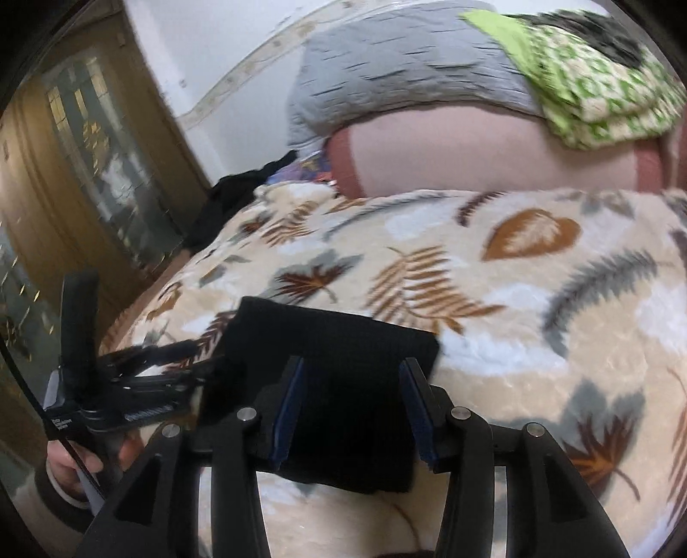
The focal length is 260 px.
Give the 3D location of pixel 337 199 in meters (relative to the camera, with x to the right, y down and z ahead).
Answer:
(-0.030, -0.232, 0.607)

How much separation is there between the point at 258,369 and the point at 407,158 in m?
0.48

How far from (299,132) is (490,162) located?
447 millimetres

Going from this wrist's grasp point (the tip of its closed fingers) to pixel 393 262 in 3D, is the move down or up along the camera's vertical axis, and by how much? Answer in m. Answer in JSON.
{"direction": "up", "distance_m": 0.080}

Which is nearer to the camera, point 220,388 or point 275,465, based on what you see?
point 275,465

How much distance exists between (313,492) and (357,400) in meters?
0.09

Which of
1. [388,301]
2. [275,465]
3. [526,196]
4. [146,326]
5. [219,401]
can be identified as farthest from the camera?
[146,326]

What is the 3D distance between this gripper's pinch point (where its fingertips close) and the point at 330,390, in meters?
0.07

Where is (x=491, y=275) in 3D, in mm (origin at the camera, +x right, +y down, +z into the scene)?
(156, -22, 262)

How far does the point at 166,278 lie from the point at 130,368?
61.6 cm

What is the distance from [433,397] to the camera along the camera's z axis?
0.09 meters

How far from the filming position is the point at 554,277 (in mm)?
223

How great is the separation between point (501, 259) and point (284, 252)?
0.37 meters

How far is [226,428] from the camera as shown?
6.8 cm

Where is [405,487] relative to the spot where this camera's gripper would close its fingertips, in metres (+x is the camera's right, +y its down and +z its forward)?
(0.034, 0.088, 0.007)

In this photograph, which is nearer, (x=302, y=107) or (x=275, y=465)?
(x=275, y=465)

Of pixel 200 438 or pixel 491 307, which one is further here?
pixel 491 307

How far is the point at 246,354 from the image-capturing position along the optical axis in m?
0.23

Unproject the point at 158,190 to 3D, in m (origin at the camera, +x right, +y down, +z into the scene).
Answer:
(-0.889, -0.489, 0.915)

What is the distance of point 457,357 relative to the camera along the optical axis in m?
0.21

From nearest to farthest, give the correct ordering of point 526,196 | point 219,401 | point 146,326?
point 219,401 → point 526,196 → point 146,326

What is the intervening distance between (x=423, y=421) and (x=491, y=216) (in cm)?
35.6

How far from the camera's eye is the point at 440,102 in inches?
15.64

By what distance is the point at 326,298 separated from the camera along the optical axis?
0.34 meters

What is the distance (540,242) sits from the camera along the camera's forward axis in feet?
0.87

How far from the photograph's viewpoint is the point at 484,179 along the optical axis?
424 mm

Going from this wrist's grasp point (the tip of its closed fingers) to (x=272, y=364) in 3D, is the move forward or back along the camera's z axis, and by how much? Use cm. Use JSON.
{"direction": "forward", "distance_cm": 8.6}
